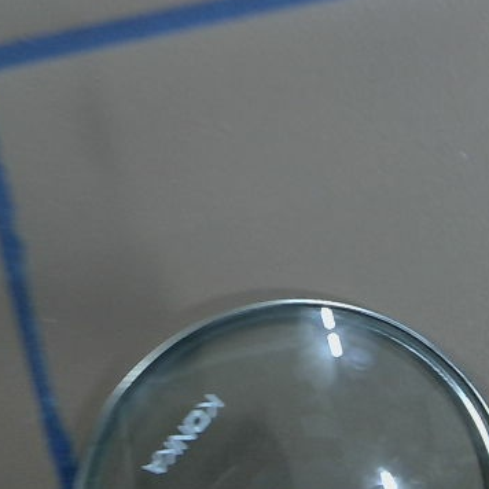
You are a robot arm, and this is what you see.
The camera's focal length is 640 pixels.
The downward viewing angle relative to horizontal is 87 deg.
